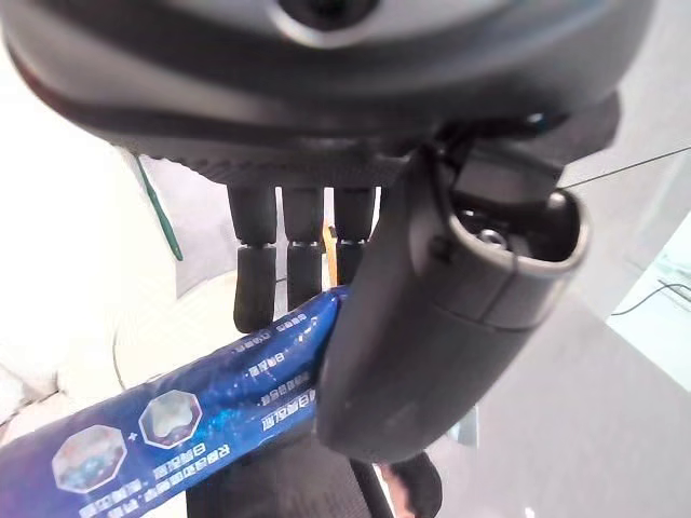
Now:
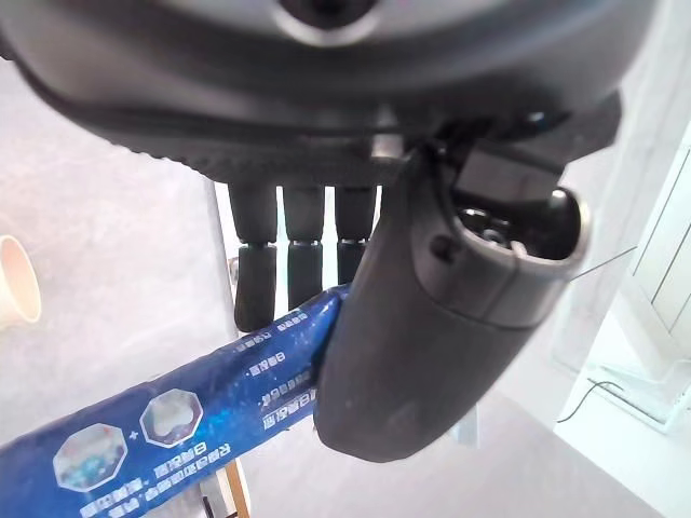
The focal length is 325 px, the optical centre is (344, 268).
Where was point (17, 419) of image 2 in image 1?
out of view
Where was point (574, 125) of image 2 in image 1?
on the gripper
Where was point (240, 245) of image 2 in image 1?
moved
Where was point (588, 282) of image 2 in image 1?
hidden
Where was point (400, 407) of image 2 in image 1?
on the gripper
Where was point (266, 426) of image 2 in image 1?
on the gripper
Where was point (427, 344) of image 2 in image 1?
on the gripper
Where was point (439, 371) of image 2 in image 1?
on the gripper
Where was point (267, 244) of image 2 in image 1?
on the gripper
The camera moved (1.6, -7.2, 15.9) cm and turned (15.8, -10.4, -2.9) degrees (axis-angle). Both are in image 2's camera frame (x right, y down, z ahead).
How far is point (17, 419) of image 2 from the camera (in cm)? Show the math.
Match in image 1: out of view, so can't triangulate
Depth by eye ≈ 135.9 cm
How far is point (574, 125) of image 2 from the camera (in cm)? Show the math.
Match in image 1: it moves with the camera, so can't triangulate
Depth by eye ≈ 5.1 cm
